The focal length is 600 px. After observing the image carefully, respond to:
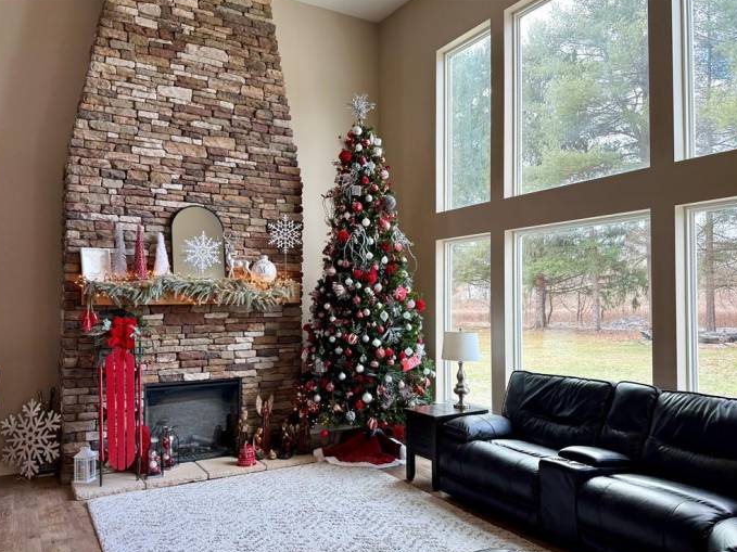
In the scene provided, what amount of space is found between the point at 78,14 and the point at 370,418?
4538mm

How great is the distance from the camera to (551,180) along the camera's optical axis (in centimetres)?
494

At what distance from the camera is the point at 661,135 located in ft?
13.2

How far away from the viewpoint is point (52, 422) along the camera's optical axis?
501 cm

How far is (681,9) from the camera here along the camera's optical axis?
158 inches

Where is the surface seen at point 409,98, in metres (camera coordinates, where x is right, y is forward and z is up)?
(0.46, 6.61, 1.97)

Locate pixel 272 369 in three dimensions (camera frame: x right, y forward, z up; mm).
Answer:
(-932, 5818, -911)

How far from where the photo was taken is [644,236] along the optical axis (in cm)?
425

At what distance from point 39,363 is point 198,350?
134 centimetres

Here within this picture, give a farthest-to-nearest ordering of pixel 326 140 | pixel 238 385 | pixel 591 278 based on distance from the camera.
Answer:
pixel 326 140, pixel 238 385, pixel 591 278

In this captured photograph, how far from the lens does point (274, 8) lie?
21.2 ft

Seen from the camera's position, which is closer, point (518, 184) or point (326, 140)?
point (518, 184)

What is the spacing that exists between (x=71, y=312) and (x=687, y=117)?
191 inches

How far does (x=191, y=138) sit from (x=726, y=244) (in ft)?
14.5

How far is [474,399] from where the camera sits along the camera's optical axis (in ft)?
18.7

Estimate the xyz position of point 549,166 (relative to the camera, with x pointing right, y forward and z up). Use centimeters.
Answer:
(151, 498, 91)

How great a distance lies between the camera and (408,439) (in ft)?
15.7

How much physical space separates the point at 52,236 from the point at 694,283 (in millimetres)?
5163

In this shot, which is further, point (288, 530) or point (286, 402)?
point (286, 402)

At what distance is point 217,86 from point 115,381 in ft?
9.38

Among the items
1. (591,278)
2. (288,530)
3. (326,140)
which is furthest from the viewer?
(326,140)

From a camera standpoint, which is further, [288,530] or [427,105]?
[427,105]

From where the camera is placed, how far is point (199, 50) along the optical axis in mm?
5605
